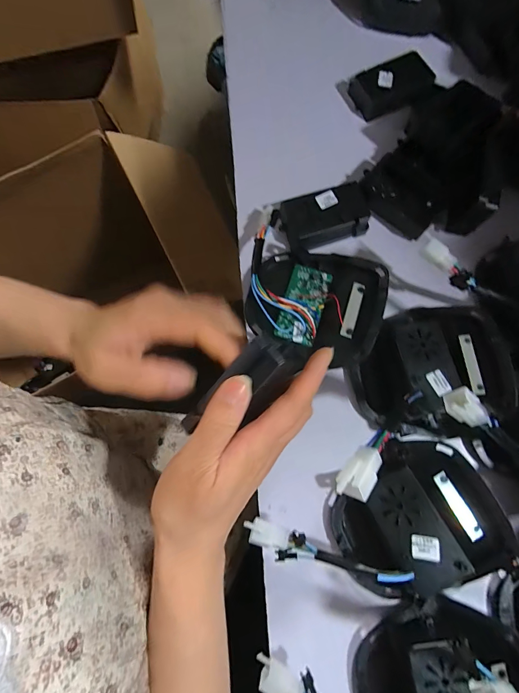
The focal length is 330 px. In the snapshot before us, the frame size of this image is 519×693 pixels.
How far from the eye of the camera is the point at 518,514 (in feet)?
1.002

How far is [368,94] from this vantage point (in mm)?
392

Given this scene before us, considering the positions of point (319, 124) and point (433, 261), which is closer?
point (433, 261)

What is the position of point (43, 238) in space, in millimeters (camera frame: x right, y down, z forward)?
(-571, -285, 873)

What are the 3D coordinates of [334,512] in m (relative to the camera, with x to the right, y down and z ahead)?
(0.068, 0.152, 0.301)

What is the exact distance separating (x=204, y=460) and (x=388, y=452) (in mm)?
185

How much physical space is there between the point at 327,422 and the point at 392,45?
48.0 cm

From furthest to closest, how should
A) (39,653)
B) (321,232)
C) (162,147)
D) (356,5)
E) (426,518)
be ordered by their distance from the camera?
(162,147) > (356,5) > (321,232) > (426,518) > (39,653)

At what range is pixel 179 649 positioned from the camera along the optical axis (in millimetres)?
204

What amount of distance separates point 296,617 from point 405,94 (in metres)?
0.556

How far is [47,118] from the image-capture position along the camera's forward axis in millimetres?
1224

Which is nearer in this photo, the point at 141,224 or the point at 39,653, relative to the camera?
the point at 39,653

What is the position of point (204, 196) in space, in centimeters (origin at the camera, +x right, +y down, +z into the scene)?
(-13.7, -37.1, 81.6)

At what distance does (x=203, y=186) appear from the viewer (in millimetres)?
807

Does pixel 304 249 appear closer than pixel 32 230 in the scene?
Yes

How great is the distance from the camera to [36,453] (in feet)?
0.718

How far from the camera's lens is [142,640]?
0.203 m

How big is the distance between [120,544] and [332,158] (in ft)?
1.742

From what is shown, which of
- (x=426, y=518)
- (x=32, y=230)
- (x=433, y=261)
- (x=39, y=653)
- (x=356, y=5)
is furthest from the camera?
(x=32, y=230)

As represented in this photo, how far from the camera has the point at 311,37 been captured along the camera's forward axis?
16.91 inches

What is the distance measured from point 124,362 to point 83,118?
143.2 centimetres

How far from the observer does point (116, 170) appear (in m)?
0.755

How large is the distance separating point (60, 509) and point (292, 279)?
0.275 metres
